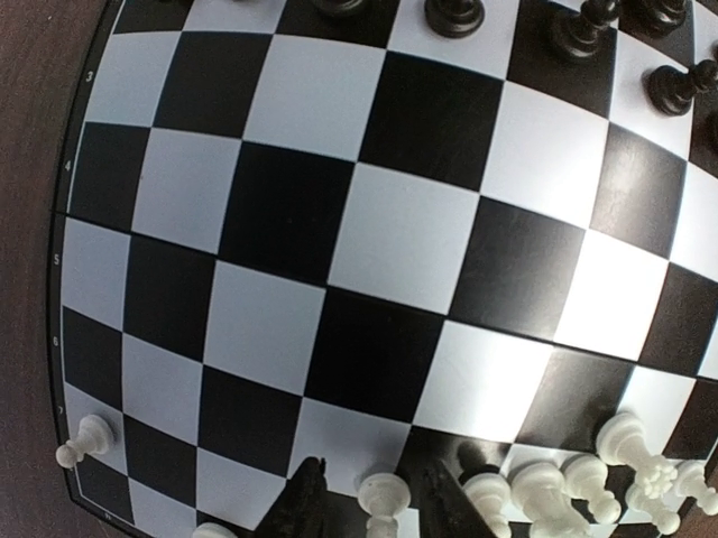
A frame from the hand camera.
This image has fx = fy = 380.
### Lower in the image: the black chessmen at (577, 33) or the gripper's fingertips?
In the image, the gripper's fingertips appear lower than the black chessmen at (577, 33).

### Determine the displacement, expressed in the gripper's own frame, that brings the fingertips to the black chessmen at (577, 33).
The hand-frame displacement from the fingertips to the black chessmen at (577, 33) is 5.1 centimeters to the right, 11.4 centimeters up and 2.9 centimeters forward.

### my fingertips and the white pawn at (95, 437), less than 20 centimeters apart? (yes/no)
yes

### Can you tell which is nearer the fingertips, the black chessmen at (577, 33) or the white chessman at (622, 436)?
The fingertips lie closer to one of the black chessmen at (577, 33) and the white chessman at (622, 436): the white chessman.

